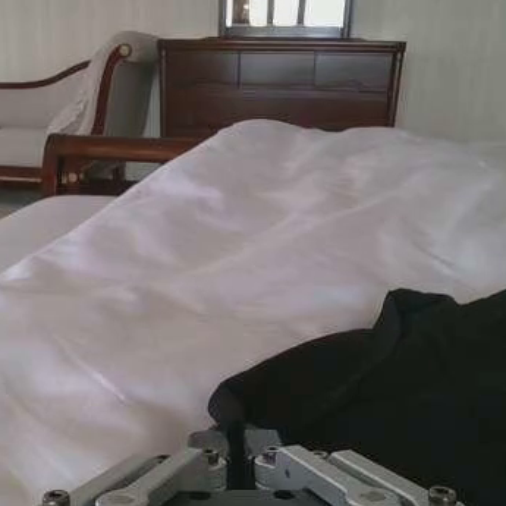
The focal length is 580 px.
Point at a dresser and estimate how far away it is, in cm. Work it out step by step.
Pixel: (329, 84)
Edges: (161, 89), (397, 81)
Span in pixels = sqrt((397 - 161)^2 + (89 - 81)^2) = 236 px
Physical span ≈ 113.4 cm
Distance from the camera = focal length * physical span / span in pixels = 580 * 113.4 / 236 = 278.7 cm
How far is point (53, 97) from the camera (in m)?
3.343
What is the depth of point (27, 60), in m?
3.411
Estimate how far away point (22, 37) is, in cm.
336.3
